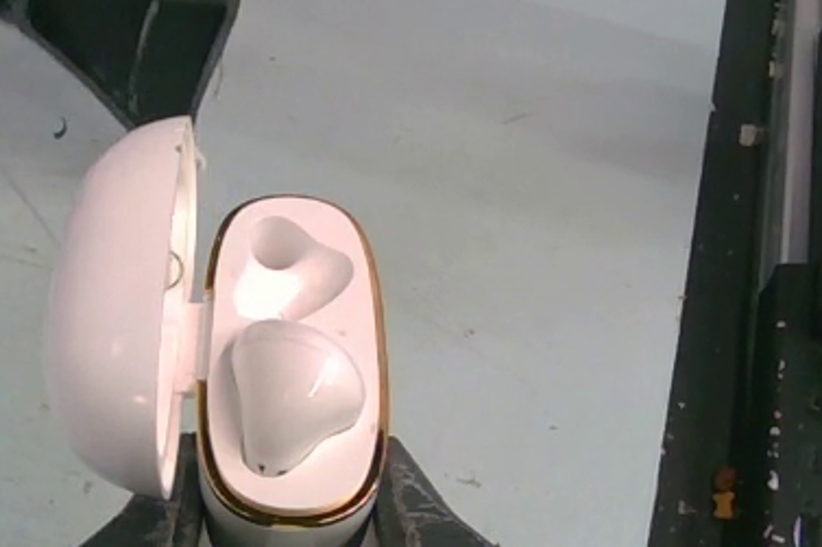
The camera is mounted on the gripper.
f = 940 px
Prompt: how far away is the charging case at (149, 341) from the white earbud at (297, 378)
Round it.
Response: About 2 cm.

